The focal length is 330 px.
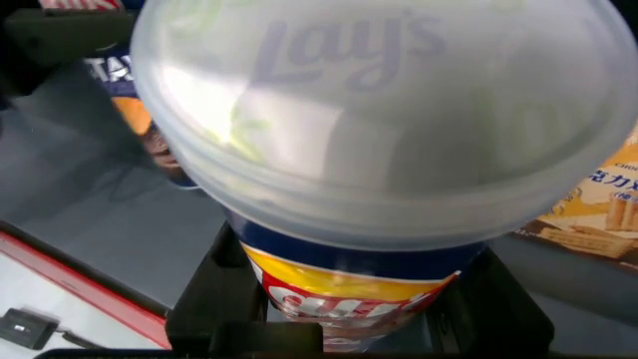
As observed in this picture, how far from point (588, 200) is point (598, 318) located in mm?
86

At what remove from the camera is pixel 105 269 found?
0.995 ft

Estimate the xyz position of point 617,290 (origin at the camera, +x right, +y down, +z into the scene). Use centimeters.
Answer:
(20.0, 7.4, 21.4)

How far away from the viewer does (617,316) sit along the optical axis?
20.7 centimetres

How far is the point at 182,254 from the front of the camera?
12.16 inches

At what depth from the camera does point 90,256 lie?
1.036ft

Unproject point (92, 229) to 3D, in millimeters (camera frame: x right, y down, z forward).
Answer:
(-234, 53, 338)

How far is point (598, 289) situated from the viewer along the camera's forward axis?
216 mm

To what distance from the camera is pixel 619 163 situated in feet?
0.509

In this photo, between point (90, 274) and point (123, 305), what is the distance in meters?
0.048

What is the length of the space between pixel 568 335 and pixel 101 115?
0.542 meters

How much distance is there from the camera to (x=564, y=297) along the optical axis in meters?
0.216

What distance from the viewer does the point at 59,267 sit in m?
0.307

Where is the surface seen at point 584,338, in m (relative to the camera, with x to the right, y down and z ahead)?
(0.169, 0.100, 0.203)

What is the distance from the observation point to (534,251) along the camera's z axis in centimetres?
23.4

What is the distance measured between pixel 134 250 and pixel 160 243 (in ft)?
0.087
